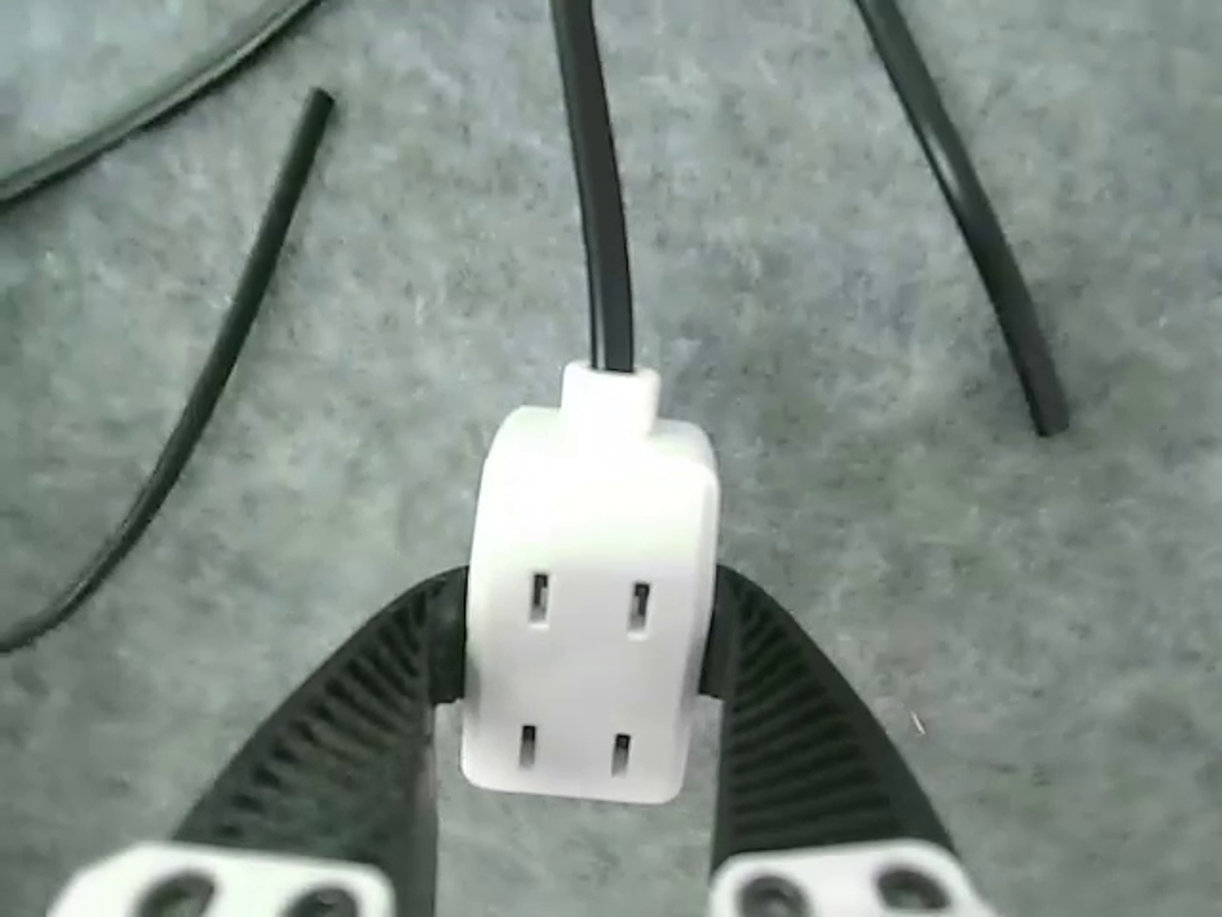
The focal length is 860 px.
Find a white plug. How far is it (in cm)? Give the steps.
Pixel: (600, 491)
Endpoints: (571, 795), (610, 373)
Size in pixels = √((610 - 571)² + (795 - 373)²) = 424 px
True size ≈ 5.8 cm
Distance = focal length × true size / size in pixels = 860 × 5.8 / 424 = 11.8 cm
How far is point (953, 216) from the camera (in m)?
0.142
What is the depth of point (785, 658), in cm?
10.8
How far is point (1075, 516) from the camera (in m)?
0.148
